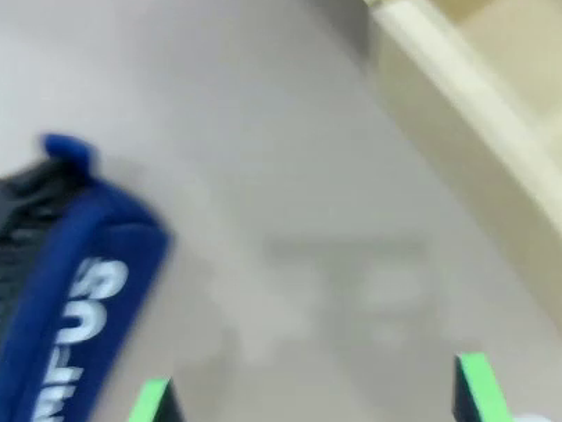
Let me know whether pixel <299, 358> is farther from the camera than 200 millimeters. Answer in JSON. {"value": true}
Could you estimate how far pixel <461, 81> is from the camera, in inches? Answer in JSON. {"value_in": 7.0}
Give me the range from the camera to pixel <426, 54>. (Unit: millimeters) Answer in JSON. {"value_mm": 182}
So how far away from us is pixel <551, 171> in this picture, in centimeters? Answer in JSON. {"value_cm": 17.0}
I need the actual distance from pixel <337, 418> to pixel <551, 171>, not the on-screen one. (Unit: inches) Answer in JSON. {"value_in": 6.4}
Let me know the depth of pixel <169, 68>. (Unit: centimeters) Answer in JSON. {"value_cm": 28.6}
